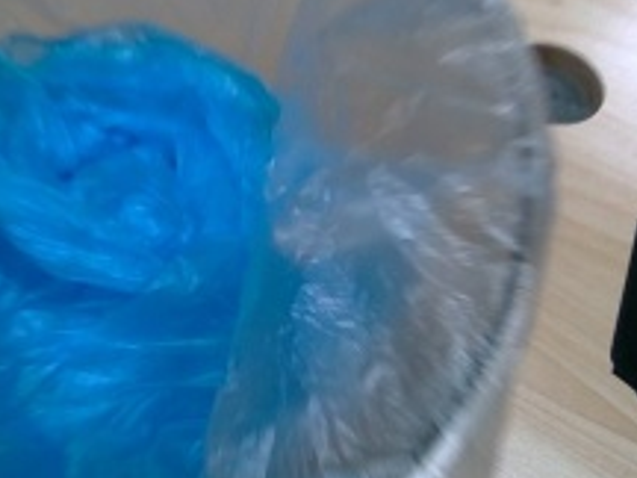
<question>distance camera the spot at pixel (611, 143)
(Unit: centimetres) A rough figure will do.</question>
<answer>31 centimetres</answer>
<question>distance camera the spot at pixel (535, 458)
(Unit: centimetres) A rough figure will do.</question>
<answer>24 centimetres</answer>
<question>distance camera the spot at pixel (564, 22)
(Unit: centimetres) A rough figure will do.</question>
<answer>34 centimetres</answer>
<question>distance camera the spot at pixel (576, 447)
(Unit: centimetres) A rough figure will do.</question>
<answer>25 centimetres</answer>
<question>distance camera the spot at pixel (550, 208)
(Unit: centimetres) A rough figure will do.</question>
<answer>29 centimetres</answer>
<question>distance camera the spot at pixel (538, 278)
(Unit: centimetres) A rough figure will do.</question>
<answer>27 centimetres</answer>
